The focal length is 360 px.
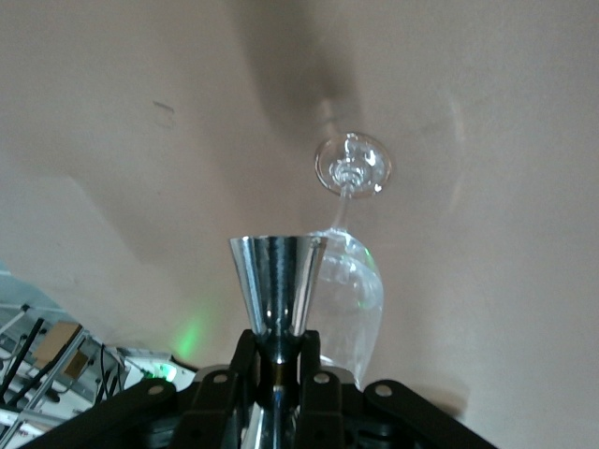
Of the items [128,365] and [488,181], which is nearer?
[488,181]

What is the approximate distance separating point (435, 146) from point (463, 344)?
32.2 cm

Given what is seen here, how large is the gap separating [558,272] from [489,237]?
0.084m

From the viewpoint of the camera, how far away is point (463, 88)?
0.257 metres

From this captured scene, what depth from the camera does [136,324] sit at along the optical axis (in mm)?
716

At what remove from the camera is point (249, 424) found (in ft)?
0.436

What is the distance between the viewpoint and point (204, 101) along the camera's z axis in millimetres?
314

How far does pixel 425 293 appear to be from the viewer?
433 mm

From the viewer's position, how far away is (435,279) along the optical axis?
0.410 m

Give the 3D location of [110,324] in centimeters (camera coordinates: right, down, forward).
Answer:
(-39.8, 19.9, 74.9)

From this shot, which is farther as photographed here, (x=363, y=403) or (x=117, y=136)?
(x=117, y=136)

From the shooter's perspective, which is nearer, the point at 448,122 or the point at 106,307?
the point at 448,122

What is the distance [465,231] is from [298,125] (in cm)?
19.0

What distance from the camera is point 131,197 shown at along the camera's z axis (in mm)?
433

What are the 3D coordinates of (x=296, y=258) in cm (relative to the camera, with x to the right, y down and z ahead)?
(-0.2, 1.1, 13.4)

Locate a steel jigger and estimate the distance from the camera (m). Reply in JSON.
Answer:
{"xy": [277, 282], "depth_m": 0.134}

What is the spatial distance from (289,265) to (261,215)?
27.4 centimetres

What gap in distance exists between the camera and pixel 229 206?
40.4cm
